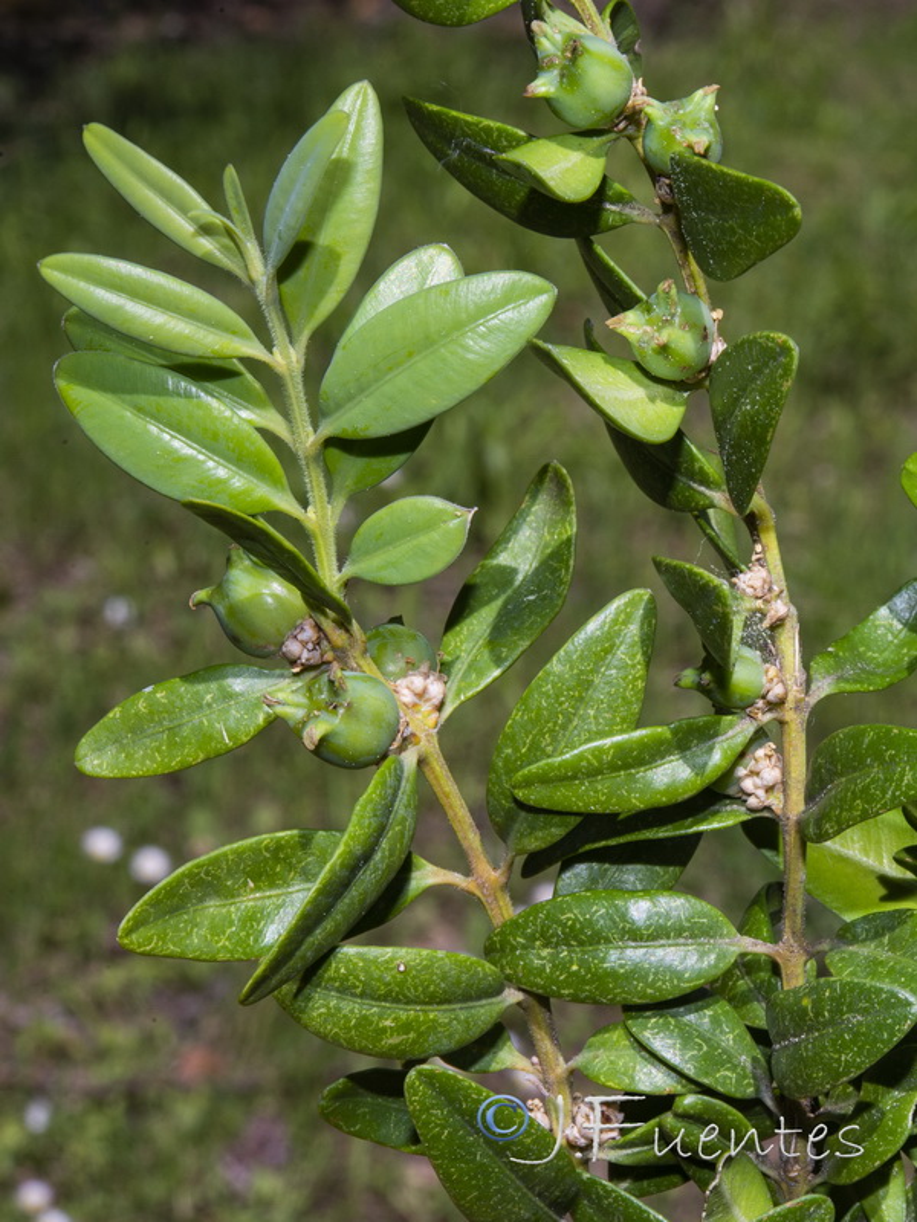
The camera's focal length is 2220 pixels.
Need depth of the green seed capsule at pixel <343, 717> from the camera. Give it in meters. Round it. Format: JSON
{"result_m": 0.16}
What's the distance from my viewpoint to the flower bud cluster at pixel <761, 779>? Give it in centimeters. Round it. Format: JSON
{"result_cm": 17}
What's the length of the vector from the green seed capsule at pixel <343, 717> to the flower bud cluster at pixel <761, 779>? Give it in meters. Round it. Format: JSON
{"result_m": 0.03}
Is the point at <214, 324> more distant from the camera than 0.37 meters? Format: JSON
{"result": false}
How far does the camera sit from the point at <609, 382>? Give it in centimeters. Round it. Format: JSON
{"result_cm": 16}
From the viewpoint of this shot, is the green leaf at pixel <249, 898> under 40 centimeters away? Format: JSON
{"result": true}
